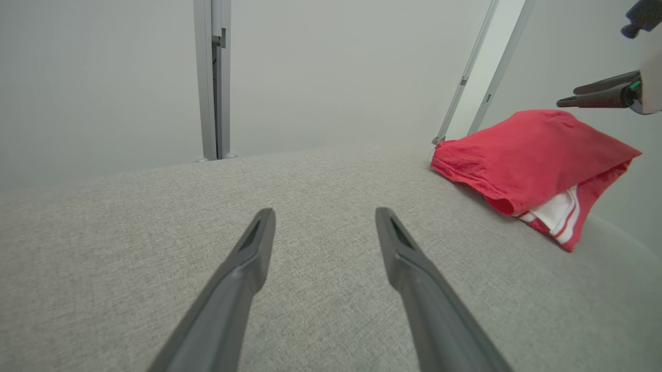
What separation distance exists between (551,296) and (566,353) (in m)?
0.054

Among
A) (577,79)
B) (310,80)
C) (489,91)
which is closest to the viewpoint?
(310,80)

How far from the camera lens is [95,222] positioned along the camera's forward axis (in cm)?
17.5

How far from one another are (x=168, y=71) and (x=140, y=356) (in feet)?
1.657

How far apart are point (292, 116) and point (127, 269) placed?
58.9 cm

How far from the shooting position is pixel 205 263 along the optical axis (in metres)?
0.159

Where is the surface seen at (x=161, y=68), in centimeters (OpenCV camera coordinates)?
(-31.2, -23.0, 44.3)

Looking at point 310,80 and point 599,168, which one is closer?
point 599,168

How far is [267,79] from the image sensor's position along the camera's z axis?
585 millimetres

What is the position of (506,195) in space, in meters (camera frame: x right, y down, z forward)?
(0.198, 0.000, 0.287)

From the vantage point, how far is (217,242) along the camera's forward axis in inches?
6.95

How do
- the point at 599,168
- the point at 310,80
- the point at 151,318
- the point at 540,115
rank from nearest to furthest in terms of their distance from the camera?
the point at 151,318 → the point at 599,168 → the point at 540,115 → the point at 310,80

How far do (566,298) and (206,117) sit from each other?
0.630m

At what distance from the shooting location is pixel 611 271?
26.1 cm

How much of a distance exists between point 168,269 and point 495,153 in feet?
1.209

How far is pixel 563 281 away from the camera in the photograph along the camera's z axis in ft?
0.735

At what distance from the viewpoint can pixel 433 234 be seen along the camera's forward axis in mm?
234

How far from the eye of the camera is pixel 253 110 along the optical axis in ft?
1.969

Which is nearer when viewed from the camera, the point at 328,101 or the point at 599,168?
the point at 599,168

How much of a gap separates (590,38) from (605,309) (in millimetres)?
945

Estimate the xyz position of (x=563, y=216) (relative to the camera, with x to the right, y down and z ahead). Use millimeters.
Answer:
(262, 23, 280)

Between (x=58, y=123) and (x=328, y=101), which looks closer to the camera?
(x=58, y=123)

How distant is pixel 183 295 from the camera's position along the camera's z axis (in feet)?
0.453
